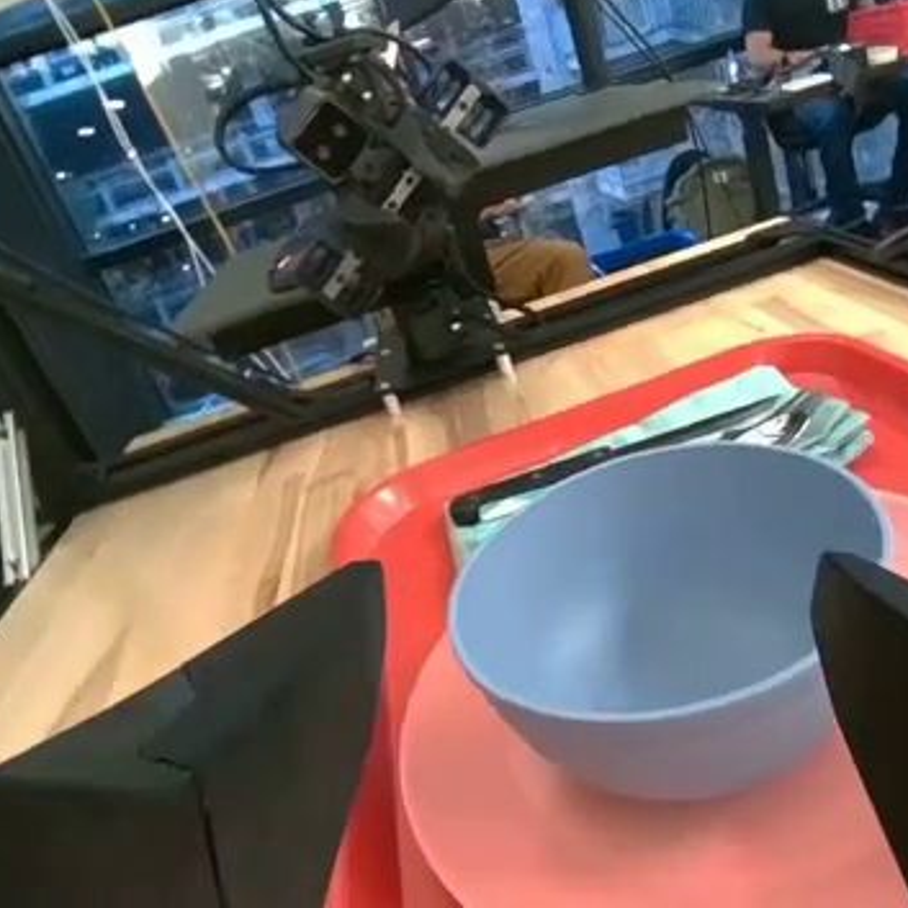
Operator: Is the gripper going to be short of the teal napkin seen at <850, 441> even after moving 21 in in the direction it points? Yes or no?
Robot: no
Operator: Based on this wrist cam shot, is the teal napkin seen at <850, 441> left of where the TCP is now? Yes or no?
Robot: no
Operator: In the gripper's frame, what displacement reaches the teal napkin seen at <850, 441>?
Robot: 6.5 in right, 3.9 in down, 12.7 in forward
